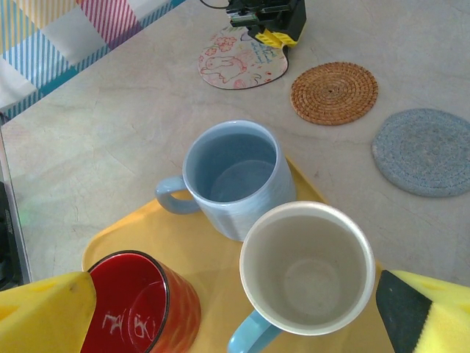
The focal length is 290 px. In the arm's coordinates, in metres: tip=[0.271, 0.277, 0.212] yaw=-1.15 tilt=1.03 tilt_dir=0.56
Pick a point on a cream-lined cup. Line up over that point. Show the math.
Cream-lined cup: pixel (307, 268)
Spot straight below the gripper: (272, 318)
Gap right in the image ≈ 0.025 m
Gap up in the image ≈ 0.051 m
Image right, in the arm's axes = (cos(yaw), sin(yaw)) = (cos(-1.15), sin(-1.15)) = (0.408, -0.913)
Image up, in the arm's axes = (-sin(yaw), cos(yaw)) = (0.913, 0.408)
Move = gap right * image right + gap up * image up = 0.025 * (0.408, -0.913) + 0.051 * (0.913, 0.408) = (0.057, -0.002) m
Target = tip + move = (0.271, 0.277) + (0.057, -0.002) = (0.328, 0.275) m
Length of the move = sqrt(0.057^2 + (-0.002)^2) = 0.057 m
Lined up already (within 0.02 m)? 0.057 >= 0.02, so no
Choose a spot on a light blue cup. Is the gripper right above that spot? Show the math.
Light blue cup: pixel (231, 176)
Spot straight below the gripper: (272, 318)
Gap right in the image ≈ -0.047 m
Gap up in the image ≈ 0.161 m
Image right, in the arm's axes = (cos(yaw), sin(yaw)) = (cos(-1.15), sin(-1.15)) = (0.408, -0.913)
Image up, in the arm's axes = (-sin(yaw), cos(yaw)) = (0.913, 0.408)
Move = gap right * image right + gap up * image up = -0.047 * (0.408, -0.913) + 0.161 * (0.913, 0.408) = (0.128, 0.109) m
Target = tip + move = (0.271, 0.277) + (0.128, 0.109) = (0.399, 0.386) m
Length of the move = sqrt(0.128^2 + 0.109^2) = 0.168 m
Lined up (within 0.02 m)? 0.168 >= 0.02, so no
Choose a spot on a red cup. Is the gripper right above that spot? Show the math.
Red cup: pixel (136, 309)
Spot straight below the gripper: (272, 318)
Gap right in the image ≈ -0.147 m
Gap up in the image ≈ 0.022 m
Image right, in the arm's axes = (cos(yaw), sin(yaw)) = (cos(-1.15), sin(-1.15)) = (0.408, -0.913)
Image up, in the arm's axes = (-sin(yaw), cos(yaw)) = (0.913, 0.408)
Move = gap right * image right + gap up * image up = -0.147 * (0.408, -0.913) + 0.022 * (0.913, 0.408) = (-0.040, 0.143) m
Target = tip + move = (0.271, 0.277) + (-0.040, 0.143) = (0.231, 0.420) m
Length of the move = sqrt((-0.040)^2 + 0.143^2) = 0.148 m
Lined up (within 0.02 m)? 0.148 >= 0.02, so no
